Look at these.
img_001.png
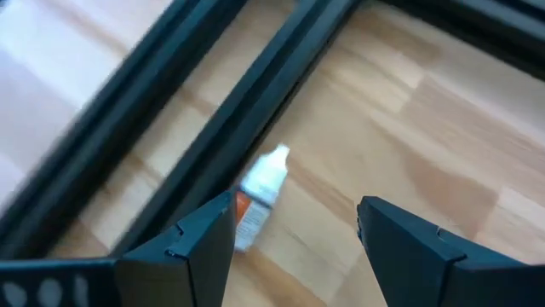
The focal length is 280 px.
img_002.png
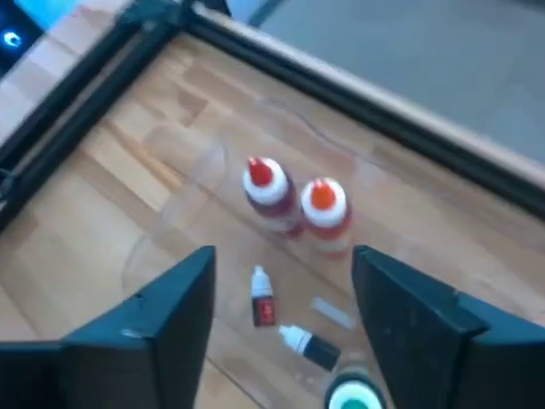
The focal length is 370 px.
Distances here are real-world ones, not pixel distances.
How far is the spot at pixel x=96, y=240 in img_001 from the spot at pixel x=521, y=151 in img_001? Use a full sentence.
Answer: The spot at pixel x=521, y=151 in img_001 lies at a distance from the spot at pixel x=96, y=240 in img_001 of about 0.238m.
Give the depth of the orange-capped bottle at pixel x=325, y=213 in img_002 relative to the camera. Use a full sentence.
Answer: The orange-capped bottle at pixel x=325, y=213 in img_002 sits 0.229m from the camera.
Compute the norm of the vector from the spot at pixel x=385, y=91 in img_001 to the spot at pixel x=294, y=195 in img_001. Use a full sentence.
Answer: A string stretched from the spot at pixel x=385, y=91 in img_001 to the spot at pixel x=294, y=195 in img_001 would measure 0.085m.
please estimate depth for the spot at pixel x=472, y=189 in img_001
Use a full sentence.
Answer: The scene depth at the spot at pixel x=472, y=189 in img_001 is 0.155m.
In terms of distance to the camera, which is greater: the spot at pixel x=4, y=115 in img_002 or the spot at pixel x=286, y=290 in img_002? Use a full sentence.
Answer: Out of the spot at pixel x=4, y=115 in img_002 and the spot at pixel x=286, y=290 in img_002, the one further from the camera is the spot at pixel x=4, y=115 in img_002.
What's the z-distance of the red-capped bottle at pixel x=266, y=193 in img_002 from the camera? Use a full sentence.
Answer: The red-capped bottle at pixel x=266, y=193 in img_002 lies at roughly 0.244m from the camera.
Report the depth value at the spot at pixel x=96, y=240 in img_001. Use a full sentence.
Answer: The spot at pixel x=96, y=240 in img_001 has a depth from the camera of 0.138m.
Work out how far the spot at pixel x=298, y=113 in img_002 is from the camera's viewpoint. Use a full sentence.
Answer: The spot at pixel x=298, y=113 in img_002 has a depth from the camera of 0.370m.
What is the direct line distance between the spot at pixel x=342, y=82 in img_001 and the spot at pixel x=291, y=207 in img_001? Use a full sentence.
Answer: As the crow flies, the spot at pixel x=342, y=82 in img_001 to the spot at pixel x=291, y=207 in img_001 is 0.082m.
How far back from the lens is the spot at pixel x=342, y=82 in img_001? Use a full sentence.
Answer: Seen from the camera, the spot at pixel x=342, y=82 in img_001 lies at a depth of 0.168m.
